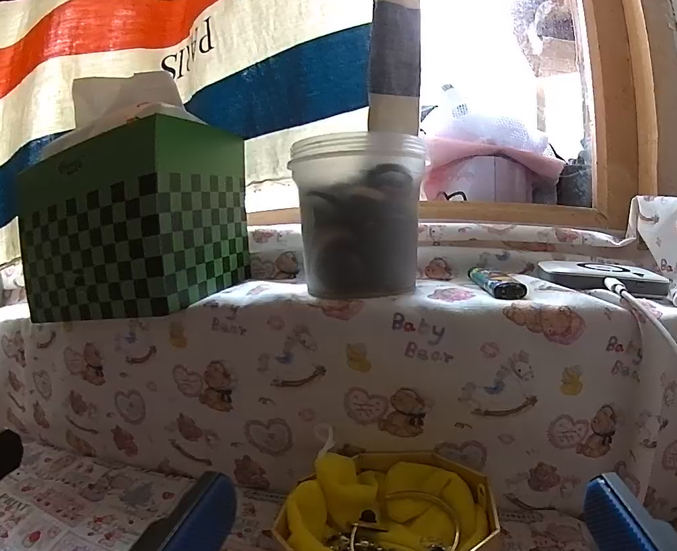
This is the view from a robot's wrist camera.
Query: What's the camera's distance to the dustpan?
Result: Not in frame.
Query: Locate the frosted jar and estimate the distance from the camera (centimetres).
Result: (361,218), 25.5 centimetres
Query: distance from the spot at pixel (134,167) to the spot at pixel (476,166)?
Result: 31.8 centimetres.
